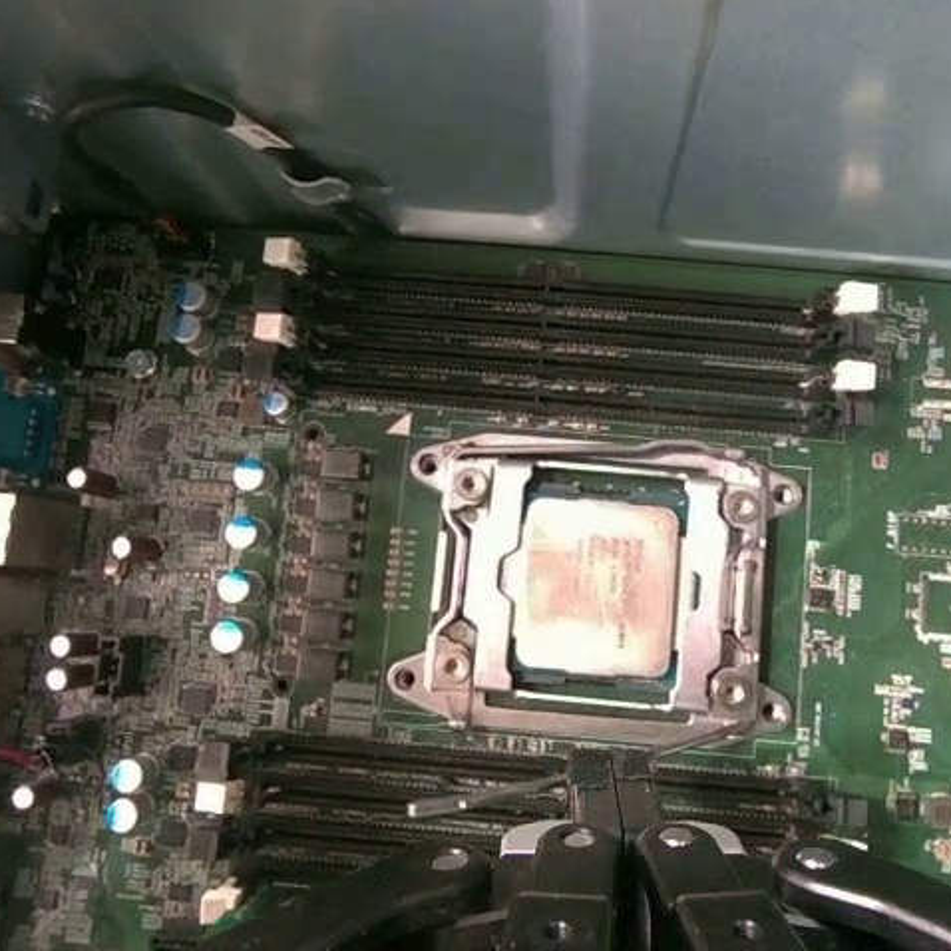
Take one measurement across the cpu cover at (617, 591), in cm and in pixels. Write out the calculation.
True size ≈ 8.1 cm
Opposite edges: (440, 580), (760, 601)
Apparent size = √((760 - 440)² + (601 - 580)²) = 321 px
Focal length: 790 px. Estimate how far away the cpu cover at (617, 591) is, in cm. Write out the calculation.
Depth = focal length · true size / apparent size = 790 · 8.1 / 321 = 19.9 cm
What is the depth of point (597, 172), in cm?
18.0
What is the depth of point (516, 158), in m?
0.18
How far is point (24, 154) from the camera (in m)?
0.17
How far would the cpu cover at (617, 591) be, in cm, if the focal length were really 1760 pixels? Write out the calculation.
Depth = focal length · true size / apparent size = 1760 · 8.1 / 321 = 44.4 cm
